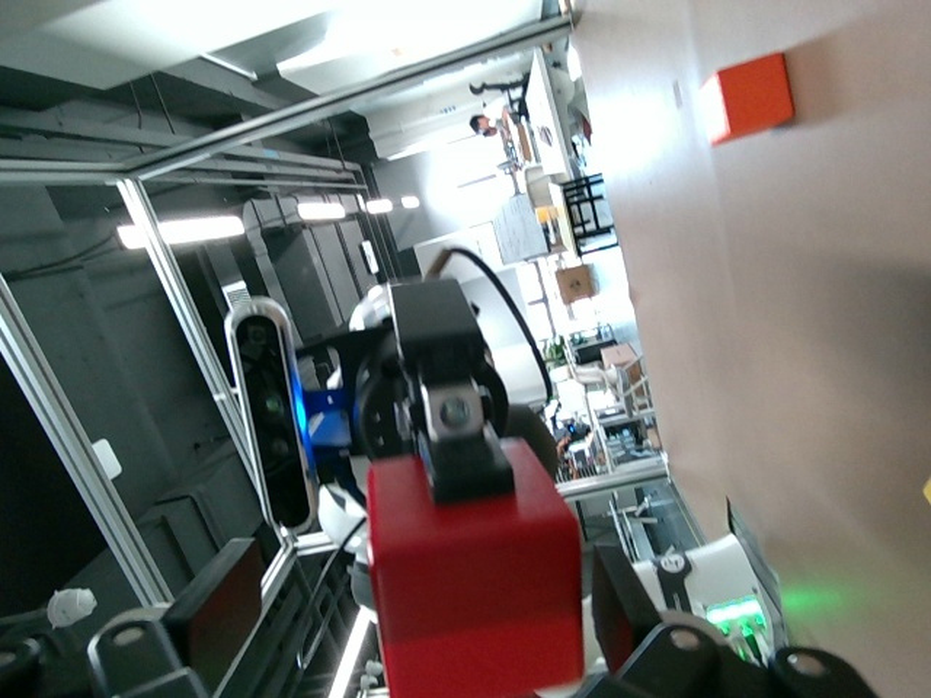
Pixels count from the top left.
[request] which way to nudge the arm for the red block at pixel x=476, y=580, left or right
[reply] Right.
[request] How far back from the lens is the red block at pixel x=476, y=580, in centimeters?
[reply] 15.3 centimeters.
